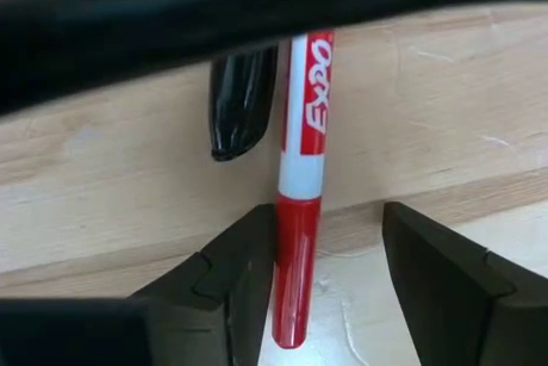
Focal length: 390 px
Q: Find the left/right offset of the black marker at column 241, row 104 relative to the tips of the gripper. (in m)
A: Roughly 0.022 metres left for the black marker at column 241, row 104.
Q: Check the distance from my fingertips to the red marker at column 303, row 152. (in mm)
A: Approximately 31 millimetres.
